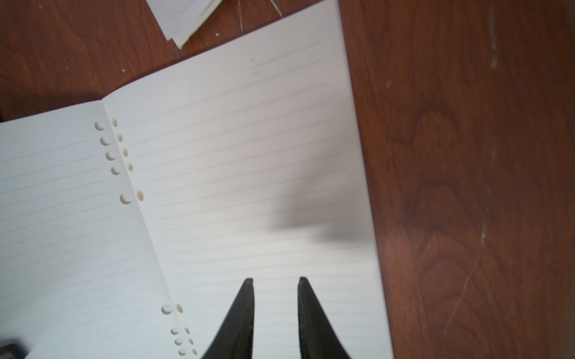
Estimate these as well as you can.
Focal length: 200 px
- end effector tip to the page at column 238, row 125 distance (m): 0.083
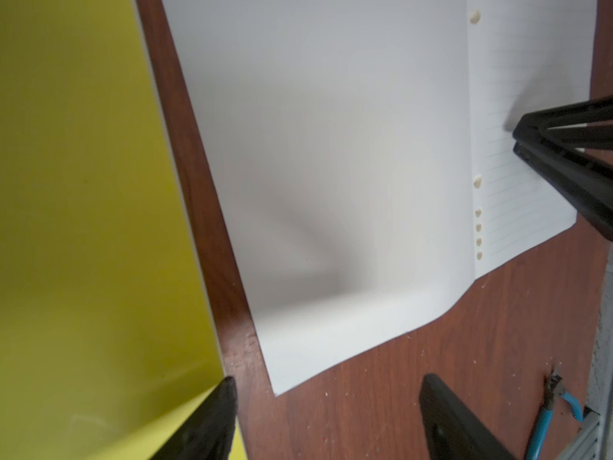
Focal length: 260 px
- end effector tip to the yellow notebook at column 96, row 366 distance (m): 0.082
